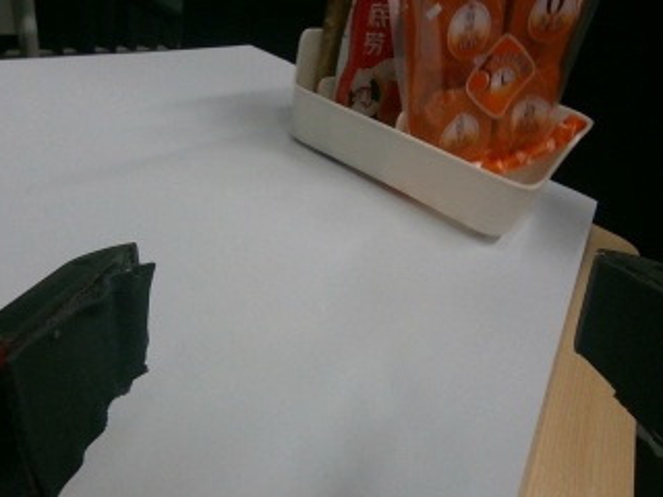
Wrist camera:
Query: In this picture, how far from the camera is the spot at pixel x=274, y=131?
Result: 42.3 cm
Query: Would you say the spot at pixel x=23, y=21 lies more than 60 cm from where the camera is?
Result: Yes
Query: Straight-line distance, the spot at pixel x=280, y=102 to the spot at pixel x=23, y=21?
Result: 151.5 cm
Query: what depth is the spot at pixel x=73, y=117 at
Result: 34.3 cm
